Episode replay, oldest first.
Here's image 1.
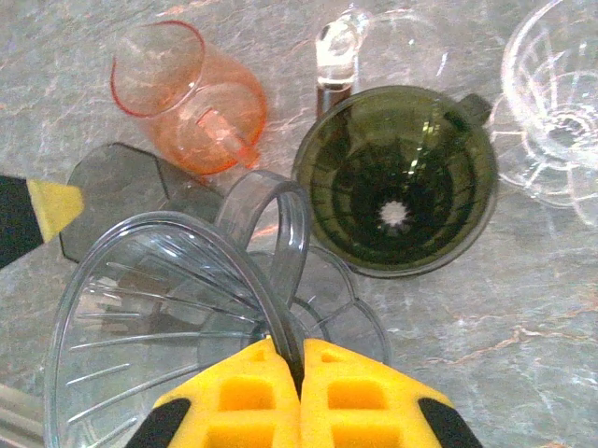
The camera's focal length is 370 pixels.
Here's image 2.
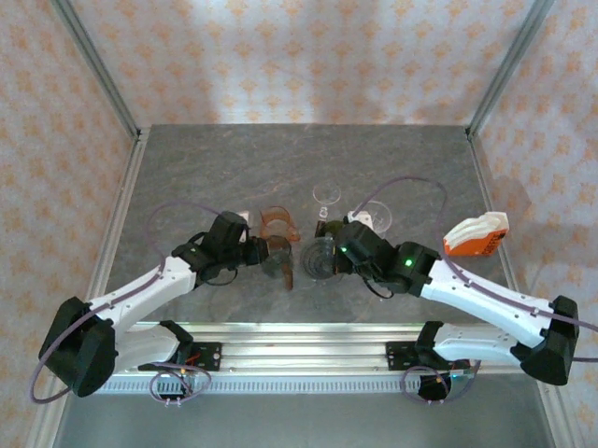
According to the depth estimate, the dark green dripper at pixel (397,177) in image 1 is 25.1 cm from the camera.
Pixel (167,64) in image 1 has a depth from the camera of 30.6 cm.
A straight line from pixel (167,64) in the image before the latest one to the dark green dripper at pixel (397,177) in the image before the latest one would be 21.4 cm long.
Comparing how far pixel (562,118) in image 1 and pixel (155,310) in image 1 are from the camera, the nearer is pixel (155,310) in image 1.
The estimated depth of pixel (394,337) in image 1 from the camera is 25.0 cm.
